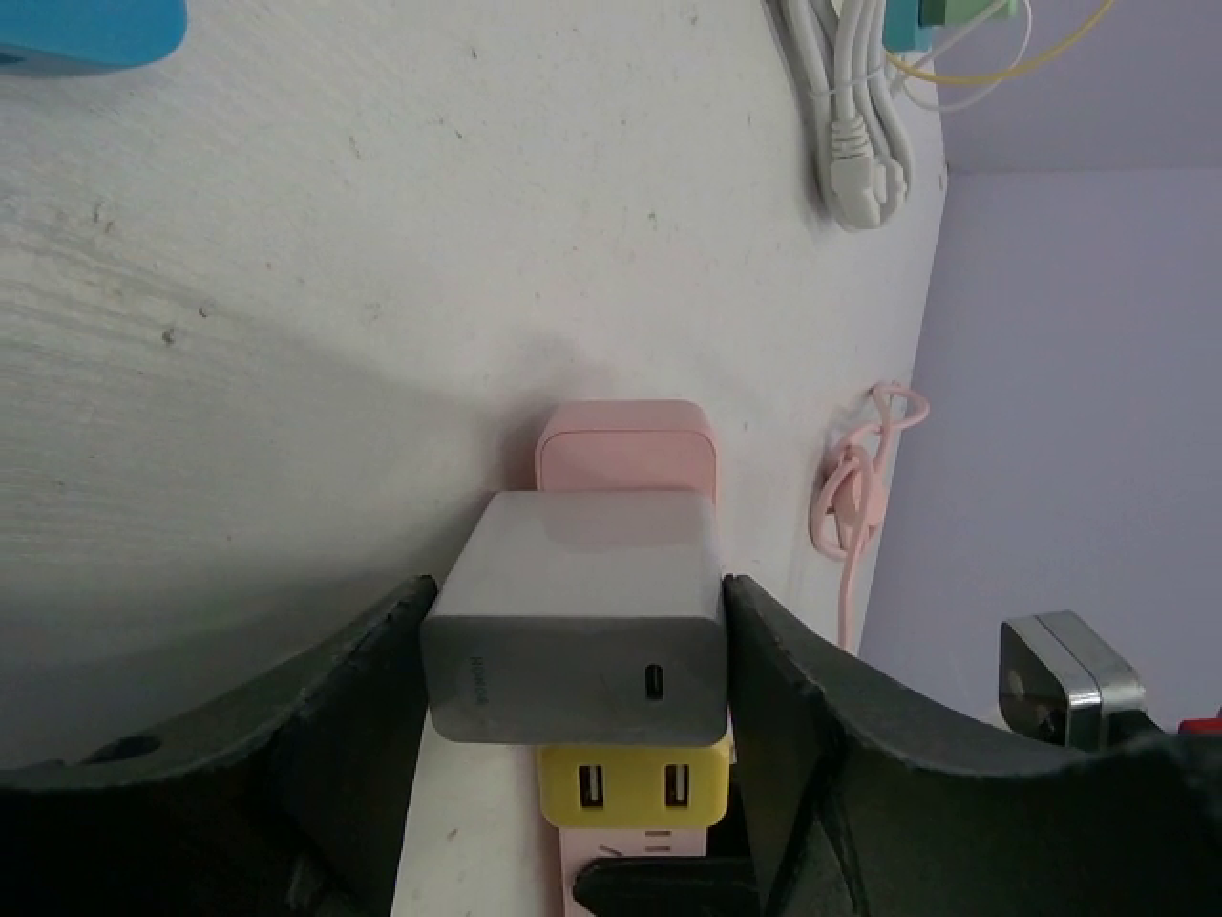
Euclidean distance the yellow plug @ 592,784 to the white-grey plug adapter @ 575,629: 6.0 cm
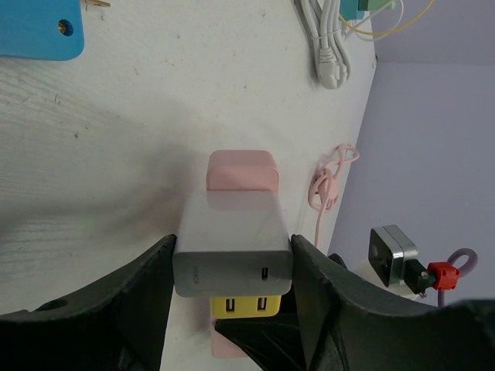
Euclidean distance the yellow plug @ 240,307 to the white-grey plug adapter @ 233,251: 5.8 cm
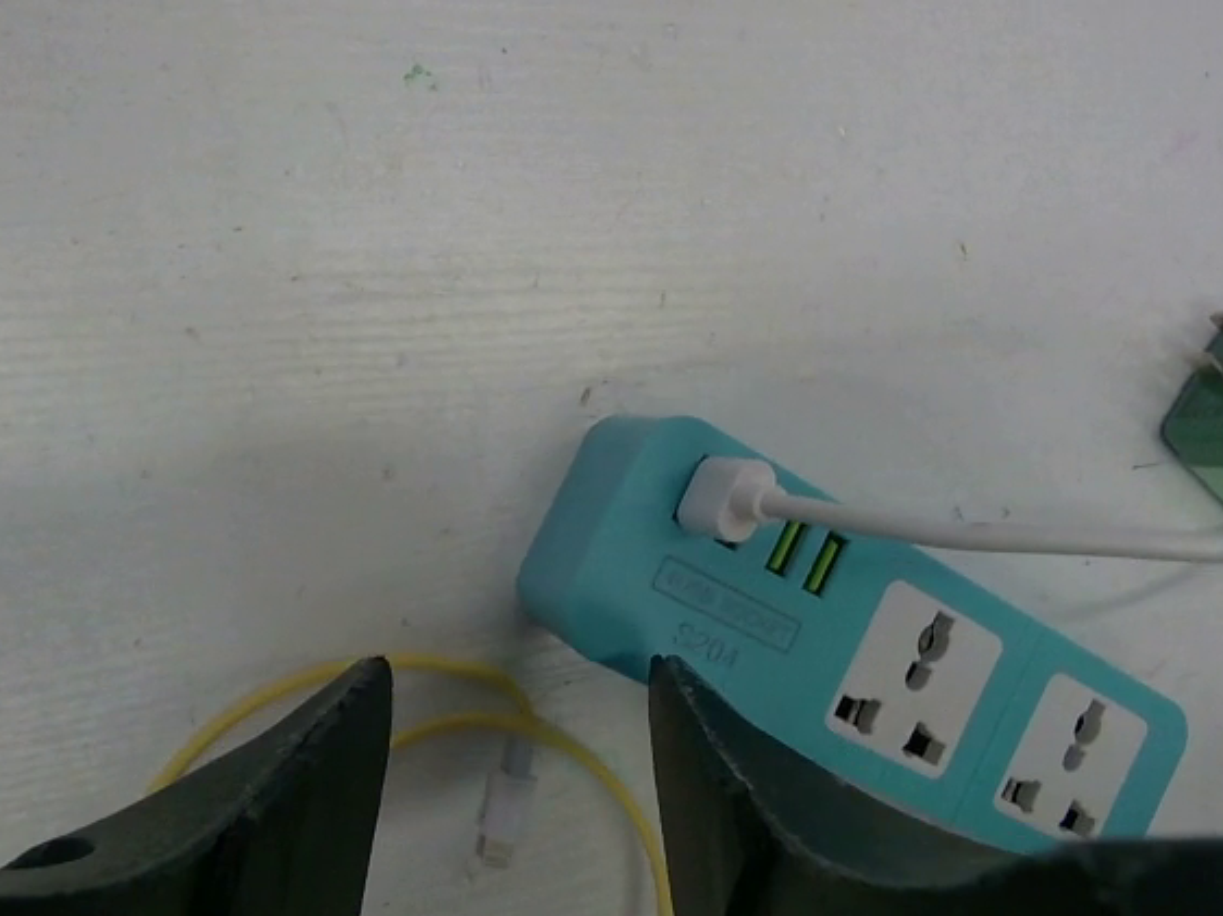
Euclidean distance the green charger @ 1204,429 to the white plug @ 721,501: 15.5 cm
